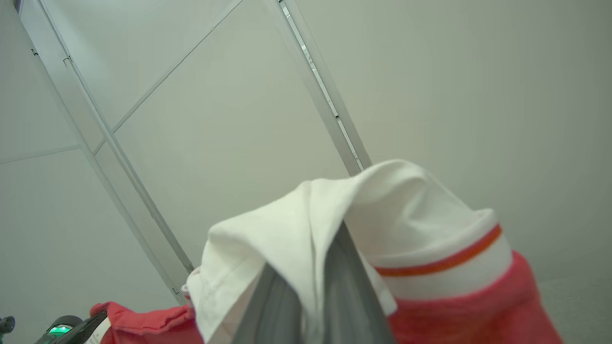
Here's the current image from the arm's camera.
The depth of the spot at pixel x=296, y=67 is 61 cm.
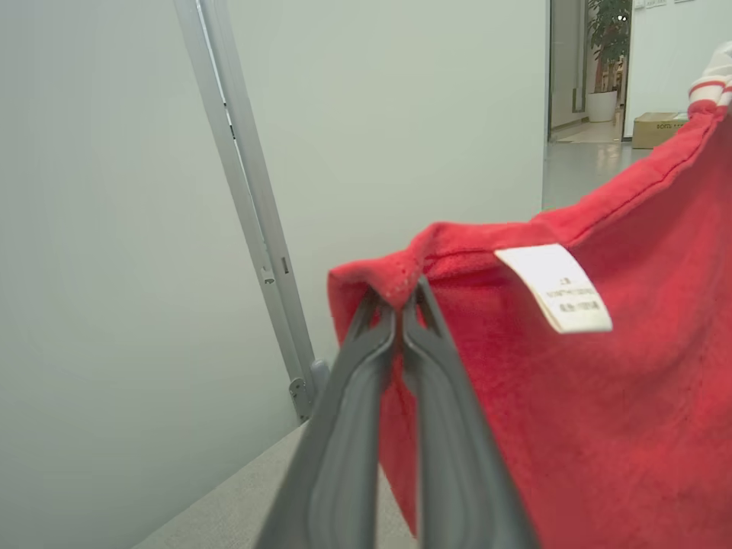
The depth of the spot at pixel x=49, y=278 is 42 cm.
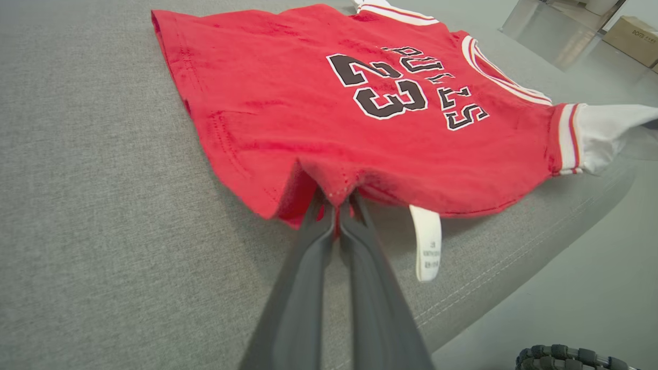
The depth of the spot at pixel x=128, y=172 is 15 cm.
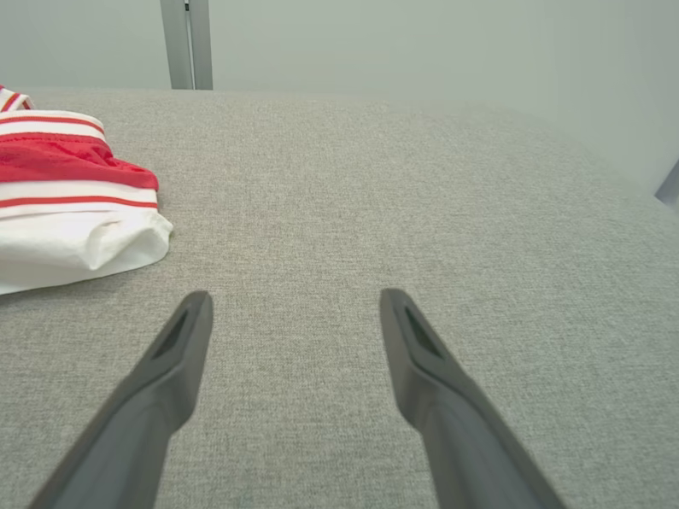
The depth of the spot at pixel x=6, y=63 is 58 cm.
